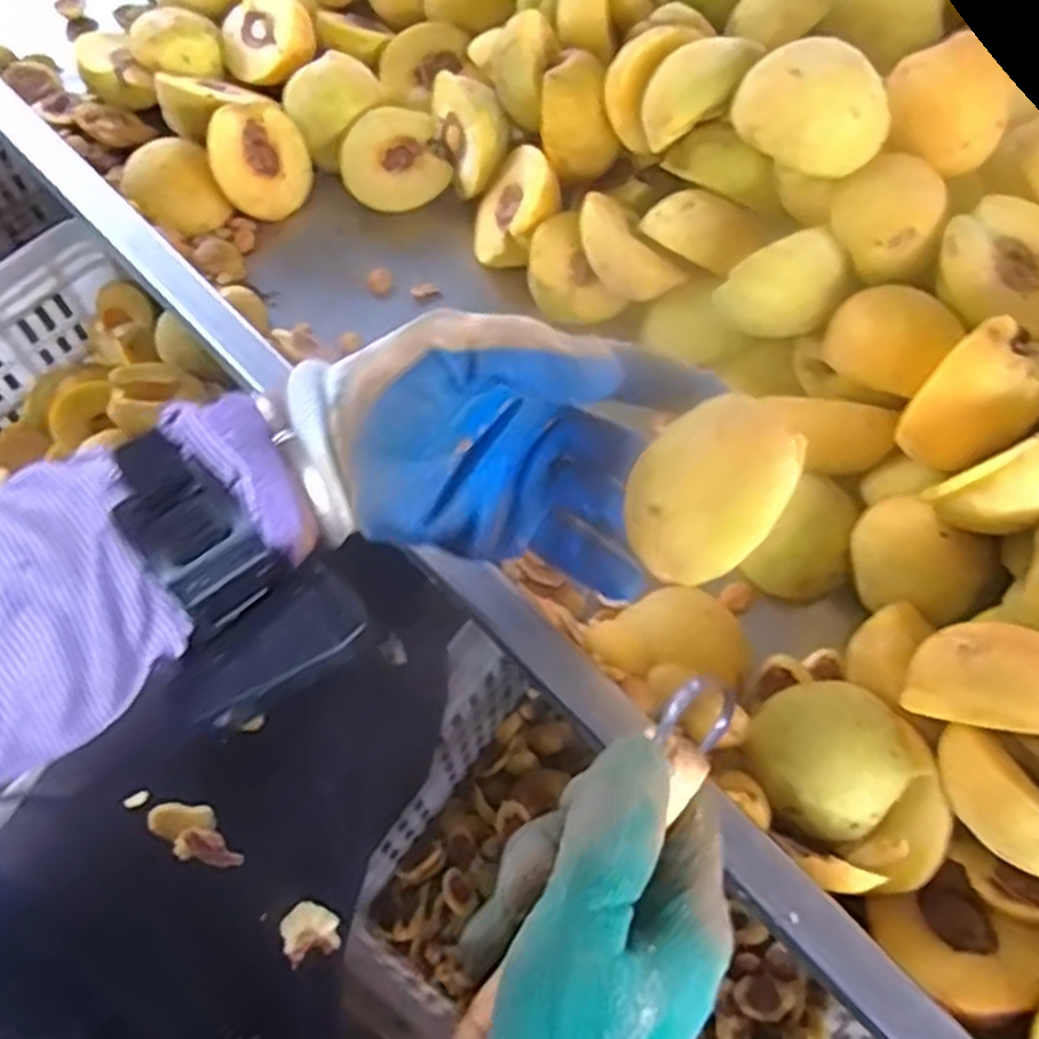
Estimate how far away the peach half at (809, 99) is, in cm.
40.6
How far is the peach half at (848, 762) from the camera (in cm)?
34.4
